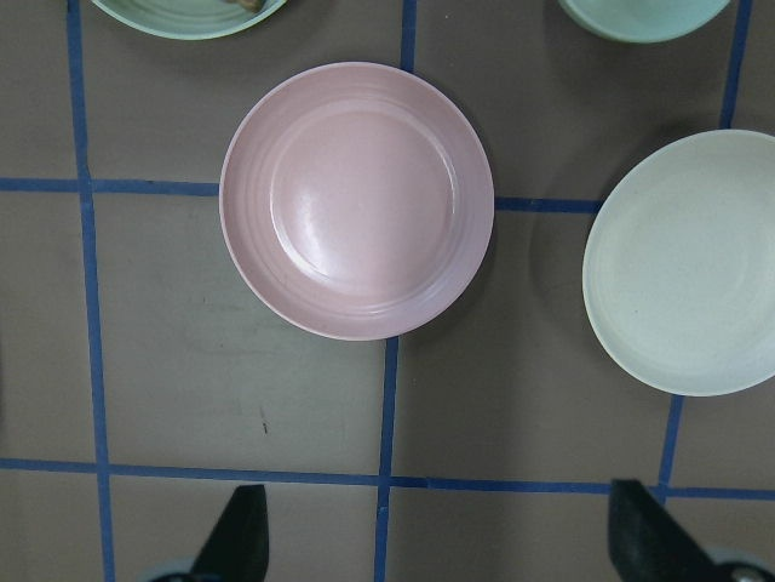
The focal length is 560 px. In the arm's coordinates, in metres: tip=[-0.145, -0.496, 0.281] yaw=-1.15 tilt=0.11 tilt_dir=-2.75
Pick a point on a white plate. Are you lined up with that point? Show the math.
White plate: pixel (679, 257)
Going straight down, the gripper lands at: (407, 286)
Gap right in the picture ≈ 0.214 m
Gap up in the picture ≈ 0.020 m
Picture right, in the arm's axes = (cos(yaw), sin(yaw)) = (cos(-1.15), sin(-1.15)) = (0.408, -0.913)
Picture up, in the arm's axes = (-sin(yaw), cos(yaw)) = (0.913, 0.408)
Move = gap right * picture right + gap up * picture up = 0.214 * (0.408, -0.913) + 0.020 * (0.913, 0.408) = (0.106, -0.187) m
Target = tip + move = (-0.145, -0.496) + (0.106, -0.187) = (-0.039, -0.683) m
Distance to move = sqrt(0.106^2 + (-0.187)^2) = 0.215 m
Lined up (within 0.02 m)? 0.215 >= 0.02, so no
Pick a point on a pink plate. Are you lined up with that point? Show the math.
Pink plate: pixel (356, 181)
Going straight down, the gripper lands at: (407, 286)
Gap right in the picture ≈ -0.039 m
Gap up in the picture ≈ 0.082 m
Picture right, in the arm's axes = (cos(yaw), sin(yaw)) = (cos(-1.15), sin(-1.15)) = (0.408, -0.913)
Picture up, in the arm's axes = (-sin(yaw), cos(yaw)) = (0.913, 0.408)
Move = gap right * picture right + gap up * picture up = -0.039 * (0.408, -0.913) + 0.082 * (0.913, 0.408) = (0.059, 0.069) m
Target = tip + move = (-0.145, -0.496) + (0.059, 0.069) = (-0.086, -0.427) m
Distance to move = sqrt(0.059^2 + 0.069^2) = 0.091 m
Lined up (within 0.02 m)? 0.091 >= 0.02, so no
